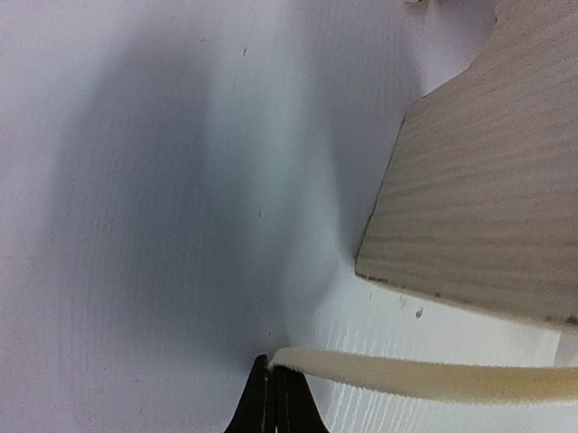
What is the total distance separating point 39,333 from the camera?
3.18 inches

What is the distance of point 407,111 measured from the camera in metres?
0.12

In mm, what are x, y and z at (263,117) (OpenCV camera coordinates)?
(-6, -33, 105)

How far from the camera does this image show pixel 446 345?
0.12 m

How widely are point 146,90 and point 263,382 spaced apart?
10.1 cm

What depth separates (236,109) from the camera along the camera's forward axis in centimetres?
10.3

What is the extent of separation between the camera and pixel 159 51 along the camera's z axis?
0.322ft

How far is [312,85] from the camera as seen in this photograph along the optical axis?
0.363 ft

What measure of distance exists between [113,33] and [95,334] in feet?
0.37

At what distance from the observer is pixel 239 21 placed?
10.6 centimetres

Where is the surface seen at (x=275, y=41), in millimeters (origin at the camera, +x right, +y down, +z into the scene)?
(-2, -67, 109)

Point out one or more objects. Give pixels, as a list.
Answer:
- cream strip (433, 379)

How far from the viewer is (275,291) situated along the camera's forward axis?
4.00 inches

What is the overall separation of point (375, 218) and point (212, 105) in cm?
7.1

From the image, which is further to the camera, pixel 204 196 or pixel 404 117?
pixel 404 117

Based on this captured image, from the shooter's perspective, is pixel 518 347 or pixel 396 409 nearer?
pixel 396 409

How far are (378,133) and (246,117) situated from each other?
0.172 feet
